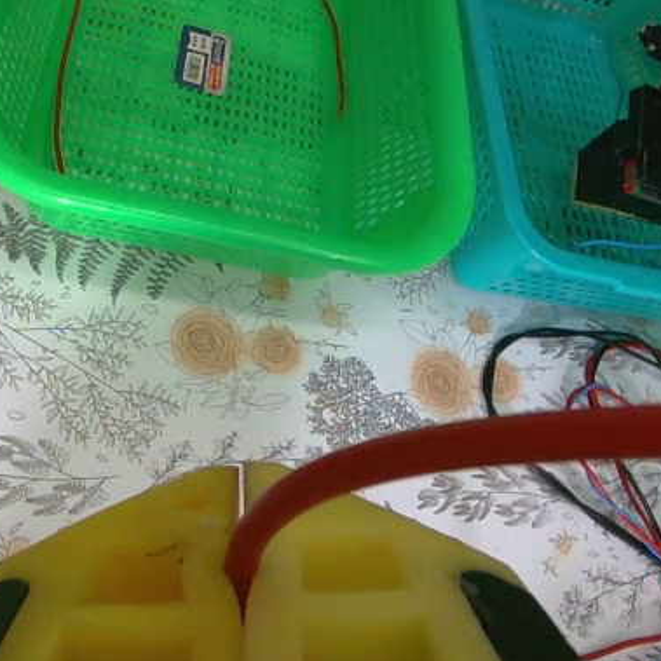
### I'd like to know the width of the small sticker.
About 3.6 cm.

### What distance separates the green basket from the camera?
About 43.6 cm.

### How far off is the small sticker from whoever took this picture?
About 46.5 cm.

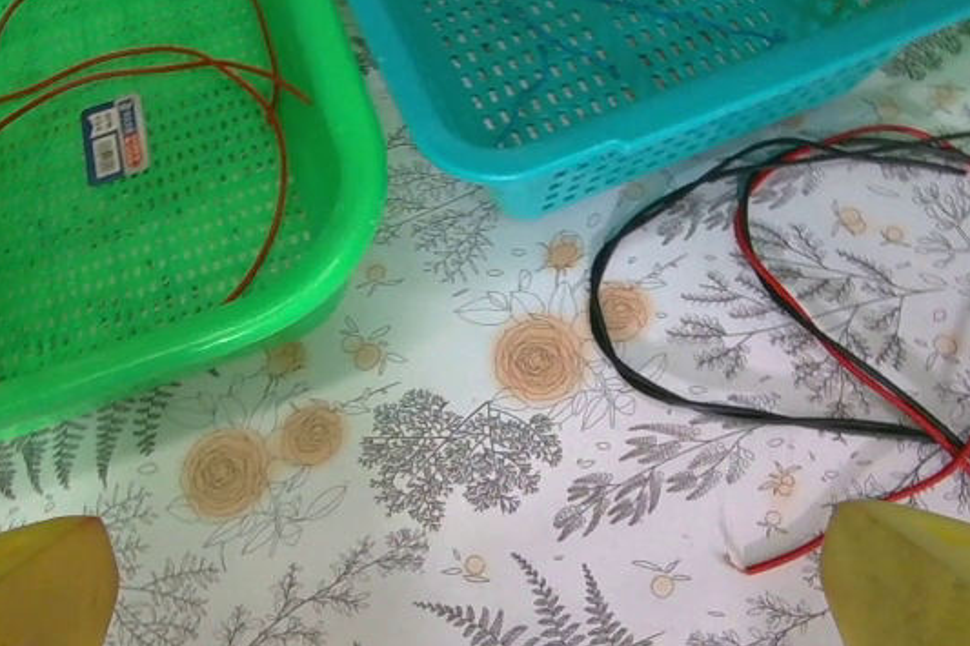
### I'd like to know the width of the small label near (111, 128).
About 3.5 cm.

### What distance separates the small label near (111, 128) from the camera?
About 39.2 cm.

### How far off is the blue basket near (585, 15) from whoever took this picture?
About 39.3 cm.

